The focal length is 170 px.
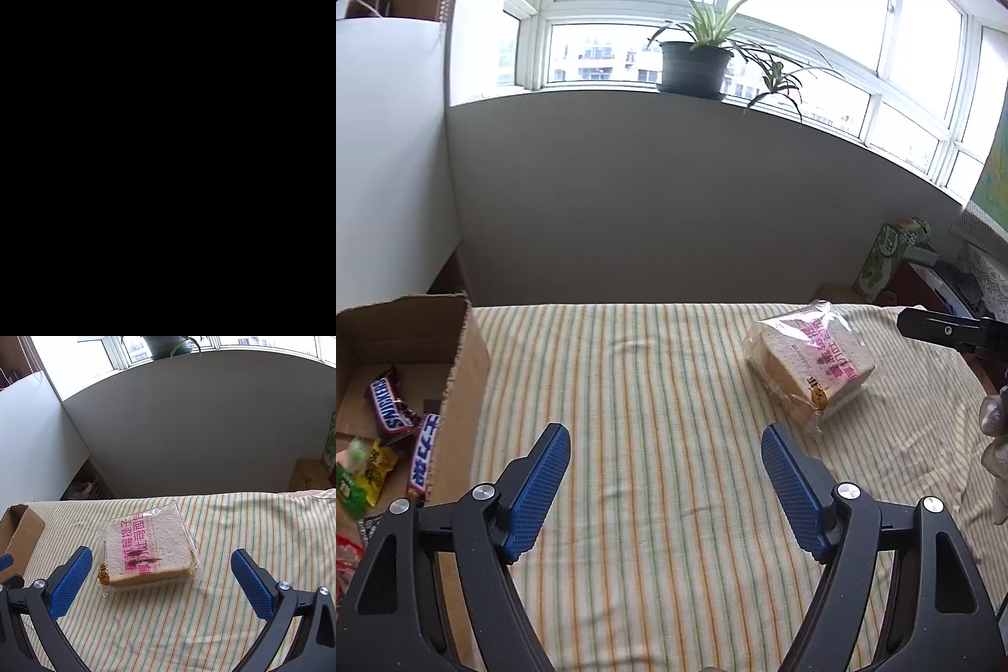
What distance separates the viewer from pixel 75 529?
0.897 feet

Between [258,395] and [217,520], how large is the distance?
1.576 feet

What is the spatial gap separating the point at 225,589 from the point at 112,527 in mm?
150

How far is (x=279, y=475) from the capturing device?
631mm

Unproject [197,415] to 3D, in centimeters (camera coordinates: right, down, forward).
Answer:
(10.6, -30.7, 52.2)

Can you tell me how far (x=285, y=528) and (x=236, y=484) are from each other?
0.594 meters

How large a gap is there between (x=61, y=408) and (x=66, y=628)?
2.581ft

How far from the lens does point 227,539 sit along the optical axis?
0.195 metres

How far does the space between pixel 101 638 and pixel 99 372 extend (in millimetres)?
1274

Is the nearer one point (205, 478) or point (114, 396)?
point (114, 396)

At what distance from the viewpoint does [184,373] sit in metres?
0.412

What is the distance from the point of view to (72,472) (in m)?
0.663

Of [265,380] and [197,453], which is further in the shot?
[197,453]

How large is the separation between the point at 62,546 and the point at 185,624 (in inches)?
9.52

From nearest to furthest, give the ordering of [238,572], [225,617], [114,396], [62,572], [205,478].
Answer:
[62,572] → [238,572] → [225,617] → [114,396] → [205,478]

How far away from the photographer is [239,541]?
0.188 meters

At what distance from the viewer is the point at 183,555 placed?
16.8 cm

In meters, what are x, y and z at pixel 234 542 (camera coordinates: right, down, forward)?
(0.080, 0.046, 0.189)

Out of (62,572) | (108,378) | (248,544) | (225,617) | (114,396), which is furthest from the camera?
(114,396)

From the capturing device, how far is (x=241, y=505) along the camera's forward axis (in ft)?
0.707

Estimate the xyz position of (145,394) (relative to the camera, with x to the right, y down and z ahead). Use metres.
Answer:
(-0.072, -0.377, 0.492)

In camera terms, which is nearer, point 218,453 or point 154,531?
point 154,531

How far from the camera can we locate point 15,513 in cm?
33.1
